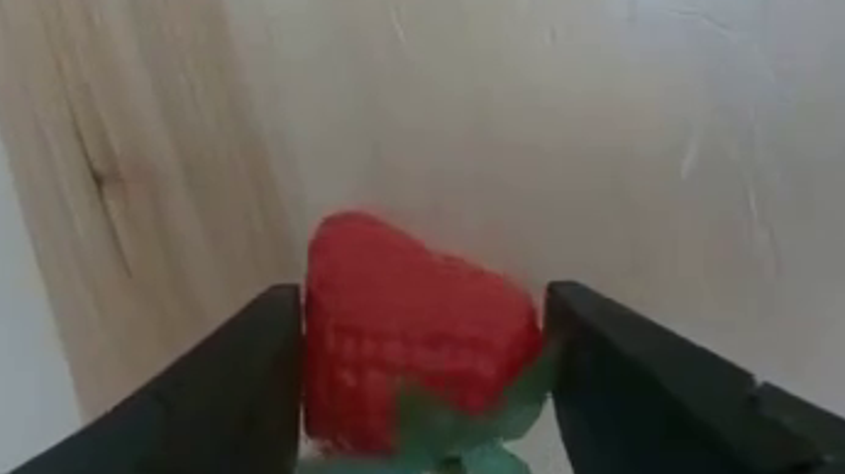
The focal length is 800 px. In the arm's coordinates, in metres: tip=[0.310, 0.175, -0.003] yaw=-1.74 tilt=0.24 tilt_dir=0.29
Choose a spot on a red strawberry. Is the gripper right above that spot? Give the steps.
Red strawberry: at (409, 338)
Going straight down, the gripper lands at: (427, 310)
Error right in the picture ≈ -0.002 m
Error up in the picture ≈ 0.001 m
Picture right, in the arm's axes = (cos(yaw), sin(yaw)) = (cos(-1.74), sin(-1.74)) = (-0.168, -0.986)
Picture up, in the arm's axes = (-sin(yaw), cos(yaw)) = (0.986, -0.168)
Move = error right × picture right + error up × picture up = -0.002 × (-0.168, -0.986) + 0.001 × (0.986, -0.168) = (0.001, 0.002) m
Target = tip + move = (0.310, 0.175) + (0.001, 0.002) = (0.311, 0.177) m
Distance to move = √(0.001² + 0.002²) = 0.002 m
Lined up (within 0.02 m)? 0.002 < 0.02, so yes
